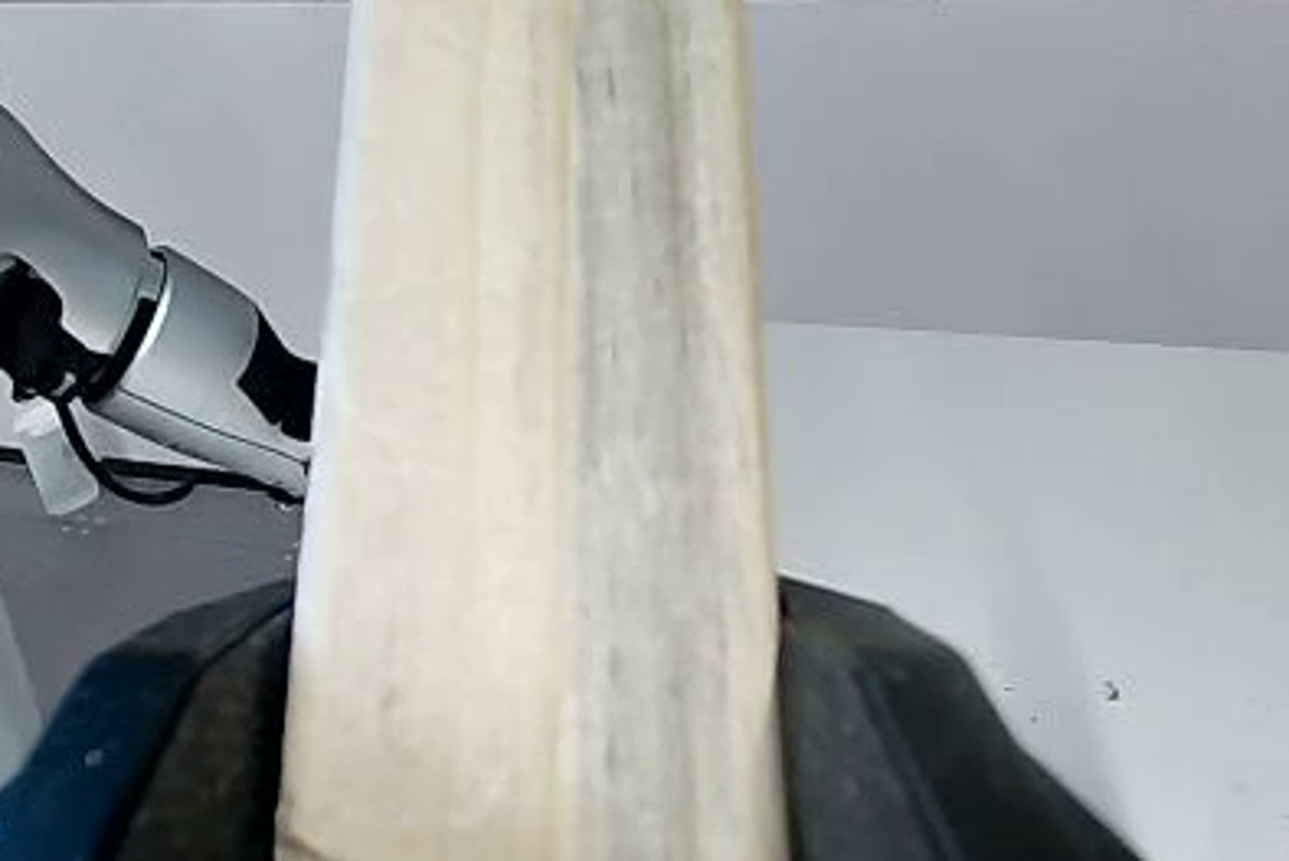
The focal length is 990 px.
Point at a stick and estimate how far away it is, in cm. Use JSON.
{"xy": [531, 708], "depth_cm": 7.6}
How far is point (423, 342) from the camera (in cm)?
8.6
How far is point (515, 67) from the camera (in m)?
0.094
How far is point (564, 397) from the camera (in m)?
0.084
